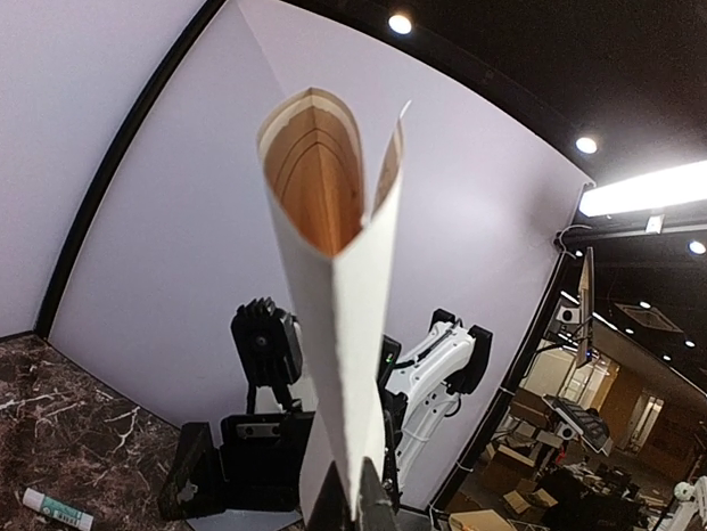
How far from pixel <252, 13> is pixel <487, 288> (centimeters)?
Around 83.0 centimeters.
In this picture, how far from the camera is pixel <648, 43> (centimeters)?
Around 167.6 centimeters.
depth from camera for pixel <487, 288>
Use centimeters.
Around 81.1 centimeters.
